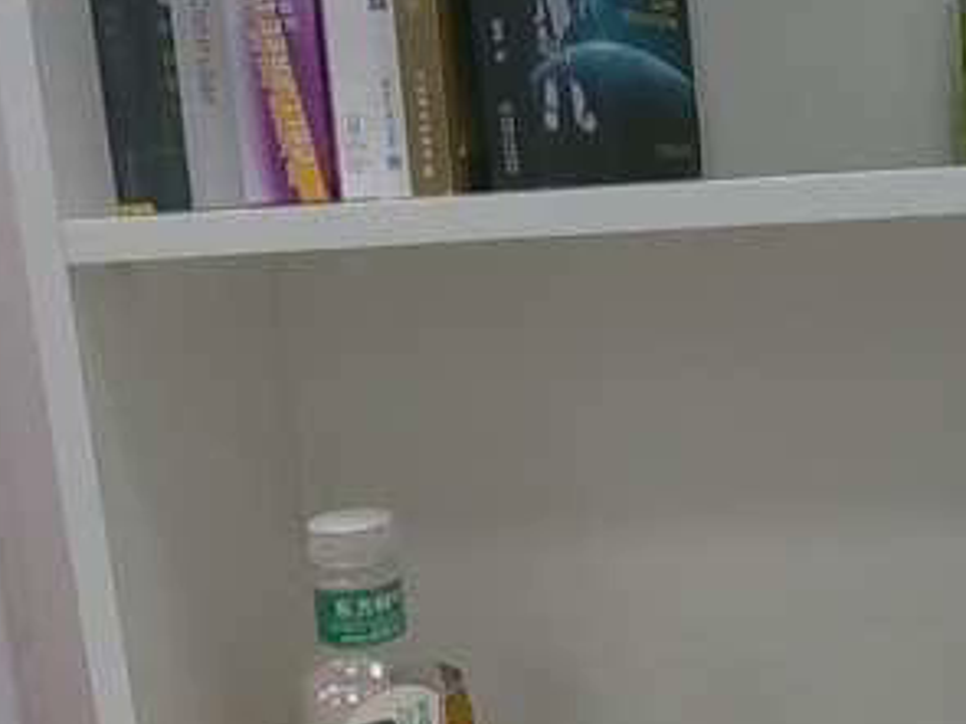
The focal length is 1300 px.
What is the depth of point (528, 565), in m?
0.756
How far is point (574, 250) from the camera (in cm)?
71.6
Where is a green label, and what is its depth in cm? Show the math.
Position in the image: (371, 614)
Endpoints: (320, 621), (404, 610)
Size in pixels = sqrt((404 - 320)**2 + (621 - 610)**2) = 85 px
Physical size ~ 3.6 cm
Depth = focal length * physical size / size in pixels = 1300 * 3.6 / 85 = 55.1 cm
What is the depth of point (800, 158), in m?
0.691
